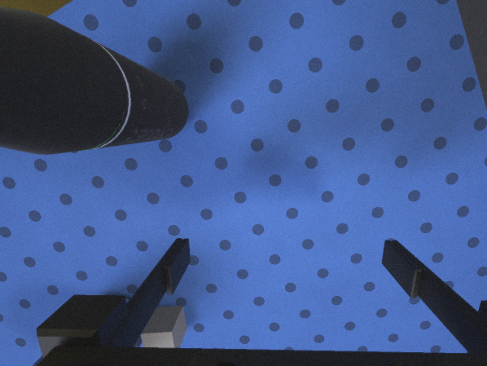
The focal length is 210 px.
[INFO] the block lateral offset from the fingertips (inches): 3.3 to the left
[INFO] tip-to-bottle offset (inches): 2.5 to the left; 2.6 up; 1.0 back
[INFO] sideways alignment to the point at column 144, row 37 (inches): 3.5 to the left
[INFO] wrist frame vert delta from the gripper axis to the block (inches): 3.7 down
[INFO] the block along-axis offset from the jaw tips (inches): 1.6
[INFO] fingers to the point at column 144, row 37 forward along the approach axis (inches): 2.5
